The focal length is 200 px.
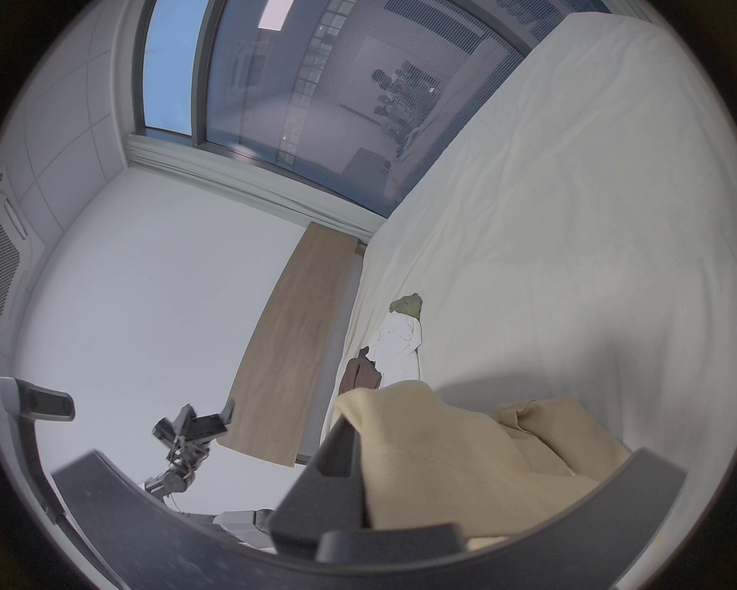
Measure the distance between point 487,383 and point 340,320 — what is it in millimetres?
951

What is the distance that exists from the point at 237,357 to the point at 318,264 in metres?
0.722

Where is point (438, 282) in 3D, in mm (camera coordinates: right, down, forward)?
(185, -36, 520)

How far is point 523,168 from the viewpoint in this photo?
0.332m

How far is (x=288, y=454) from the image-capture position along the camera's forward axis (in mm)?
758

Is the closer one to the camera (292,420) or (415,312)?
(415,312)

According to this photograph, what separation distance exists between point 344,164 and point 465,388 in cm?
138.5

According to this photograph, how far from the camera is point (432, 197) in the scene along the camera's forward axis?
2.445ft

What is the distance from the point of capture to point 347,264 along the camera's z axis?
1334 mm

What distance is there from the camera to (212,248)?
1.061m

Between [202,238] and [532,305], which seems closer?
[532,305]

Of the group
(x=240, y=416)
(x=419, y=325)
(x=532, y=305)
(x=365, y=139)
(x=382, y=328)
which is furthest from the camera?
(x=365, y=139)

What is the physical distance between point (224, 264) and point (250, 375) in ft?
2.304

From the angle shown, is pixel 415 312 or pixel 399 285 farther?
pixel 399 285

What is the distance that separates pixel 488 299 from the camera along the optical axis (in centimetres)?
34.9

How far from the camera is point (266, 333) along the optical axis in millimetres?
965

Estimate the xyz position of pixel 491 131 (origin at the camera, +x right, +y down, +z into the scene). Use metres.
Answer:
(0.403, -0.544, 0.478)

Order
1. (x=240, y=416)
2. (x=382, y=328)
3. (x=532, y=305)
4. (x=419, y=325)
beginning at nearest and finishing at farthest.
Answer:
1. (x=532, y=305)
2. (x=419, y=325)
3. (x=382, y=328)
4. (x=240, y=416)

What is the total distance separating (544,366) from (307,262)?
1.238 meters

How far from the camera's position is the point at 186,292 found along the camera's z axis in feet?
2.943

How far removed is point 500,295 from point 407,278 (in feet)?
1.263

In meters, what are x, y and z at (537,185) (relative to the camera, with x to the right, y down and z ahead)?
(0.338, -0.221, 0.292)

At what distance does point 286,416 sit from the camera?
2.738 ft
